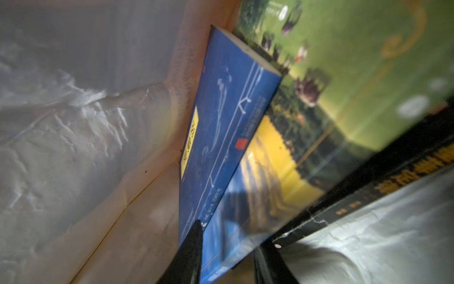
1. For this frame, decide whether the end effector is aligned with the black book at column 393, row 177 to within 5 cm.
no
2. Relative to the gripper, how far over to the left or right is the blue-and-yellow book at column 258, row 196? Use cm. Answer in a sentence.
Compared with the fingertips, the blue-and-yellow book at column 258, row 196 sits off to the side by 1.4 cm to the right.
3. From the hand camera, give the blue-and-yellow book at column 258, row 196's vertical offset from the gripper centerline. Use cm. Answer in a sentence.
Relative to where the jaws point in the wrist view, the blue-and-yellow book at column 258, row 196 is 3.6 cm up.
4. How far does the camera sit from the black book at column 393, row 177? Use cm. Answer in a sentence.
In this image, the depth of the black book at column 393, row 177 is roughly 9.2 cm.
